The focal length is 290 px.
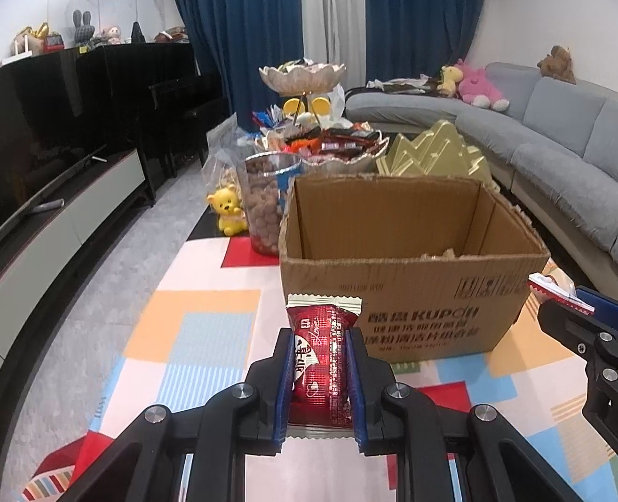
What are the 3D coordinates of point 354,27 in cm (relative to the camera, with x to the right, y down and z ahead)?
(38.0, -200.4, 199.6)

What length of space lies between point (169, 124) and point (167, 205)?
0.589 m

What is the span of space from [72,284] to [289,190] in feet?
4.336

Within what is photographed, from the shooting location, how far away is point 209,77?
206.7cm

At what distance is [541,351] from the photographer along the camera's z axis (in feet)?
0.859

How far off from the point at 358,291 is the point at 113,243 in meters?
1.575

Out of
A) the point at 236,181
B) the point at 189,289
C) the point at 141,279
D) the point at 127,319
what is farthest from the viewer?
the point at 141,279

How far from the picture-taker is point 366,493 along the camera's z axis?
0.590ft

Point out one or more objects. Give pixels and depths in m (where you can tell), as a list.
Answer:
- yellow bear toy [228, 216]: 0.503 m
- dark red snack packet [322, 362]: 0.104 m
- open cardboard box [412, 310]: 0.225 m
- grey sofa [605, 164]
- TV cabinet [40, 235]

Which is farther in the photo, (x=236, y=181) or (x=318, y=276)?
(x=236, y=181)

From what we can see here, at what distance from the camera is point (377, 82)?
189.3 centimetres

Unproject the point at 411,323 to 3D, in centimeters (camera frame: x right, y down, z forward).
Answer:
(9.0, 6.4, 23.7)

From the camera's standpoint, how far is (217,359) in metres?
0.307

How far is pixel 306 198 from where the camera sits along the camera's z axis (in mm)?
325

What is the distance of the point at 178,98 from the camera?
1587 mm

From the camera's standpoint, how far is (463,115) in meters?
1.542

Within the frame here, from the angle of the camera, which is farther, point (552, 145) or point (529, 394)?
point (552, 145)

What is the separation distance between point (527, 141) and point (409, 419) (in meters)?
1.543
